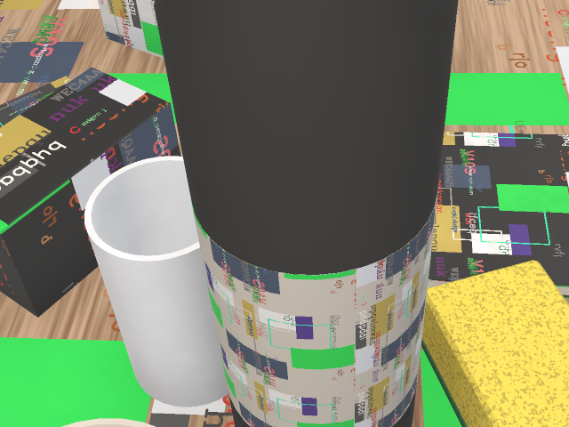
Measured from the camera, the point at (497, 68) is 0.59 m away.
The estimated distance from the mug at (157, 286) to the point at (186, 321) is 0.03 m.
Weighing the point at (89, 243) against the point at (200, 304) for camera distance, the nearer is the point at (200, 304).
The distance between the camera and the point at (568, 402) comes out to 0.35 m.
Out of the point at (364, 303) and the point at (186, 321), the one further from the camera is the point at (186, 321).
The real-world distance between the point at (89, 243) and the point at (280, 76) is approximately 0.28 m.
